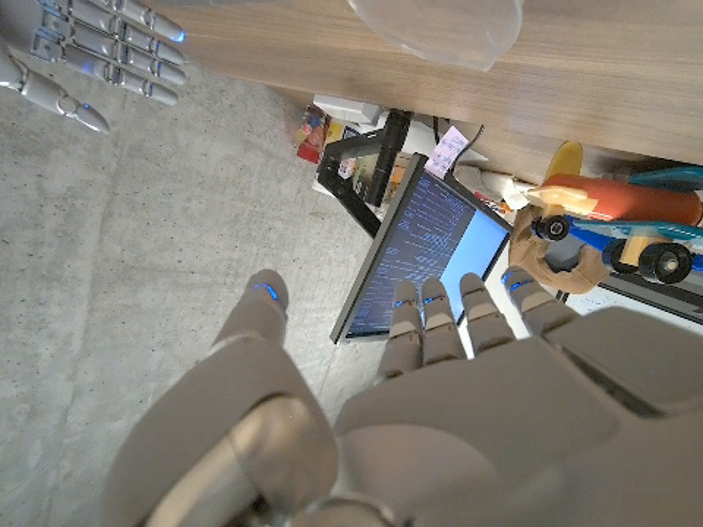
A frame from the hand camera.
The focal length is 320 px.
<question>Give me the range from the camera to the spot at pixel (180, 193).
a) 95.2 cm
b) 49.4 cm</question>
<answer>a) 95.2 cm</answer>
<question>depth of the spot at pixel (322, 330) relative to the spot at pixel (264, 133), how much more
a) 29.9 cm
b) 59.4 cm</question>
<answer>b) 59.4 cm</answer>
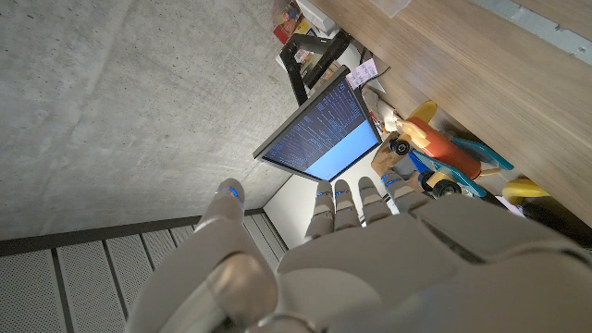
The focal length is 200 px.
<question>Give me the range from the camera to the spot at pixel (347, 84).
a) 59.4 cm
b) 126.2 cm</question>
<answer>a) 59.4 cm</answer>
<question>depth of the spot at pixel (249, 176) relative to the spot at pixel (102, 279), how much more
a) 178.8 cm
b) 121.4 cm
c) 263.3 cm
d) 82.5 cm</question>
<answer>d) 82.5 cm</answer>
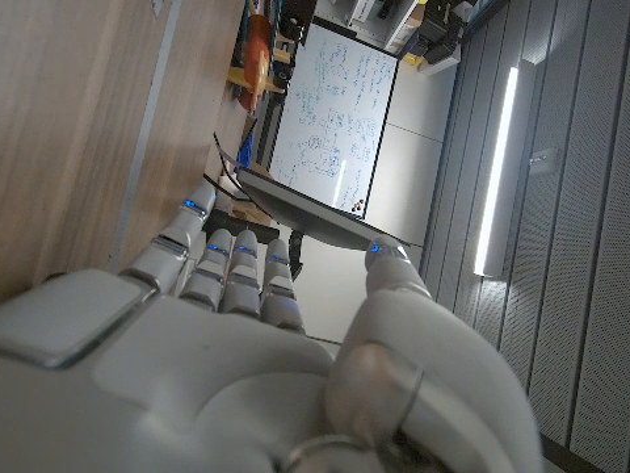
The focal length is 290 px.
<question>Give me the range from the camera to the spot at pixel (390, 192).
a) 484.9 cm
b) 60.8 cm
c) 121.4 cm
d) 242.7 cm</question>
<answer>d) 242.7 cm</answer>
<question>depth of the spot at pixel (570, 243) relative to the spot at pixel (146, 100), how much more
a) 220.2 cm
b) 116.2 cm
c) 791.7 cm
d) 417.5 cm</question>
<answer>b) 116.2 cm</answer>
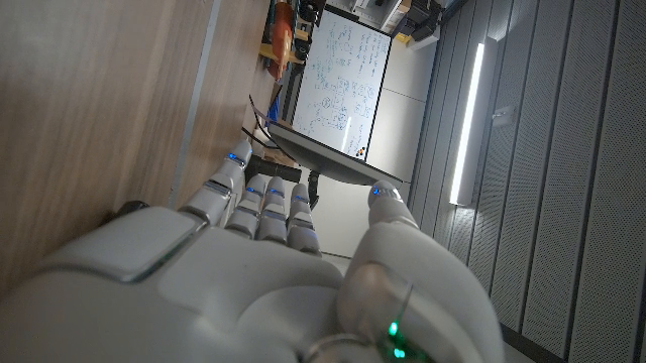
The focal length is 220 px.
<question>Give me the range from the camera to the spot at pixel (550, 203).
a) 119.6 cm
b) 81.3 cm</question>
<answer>a) 119.6 cm</answer>
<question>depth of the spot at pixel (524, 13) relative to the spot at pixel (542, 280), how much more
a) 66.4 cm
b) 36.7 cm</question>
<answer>b) 36.7 cm</answer>
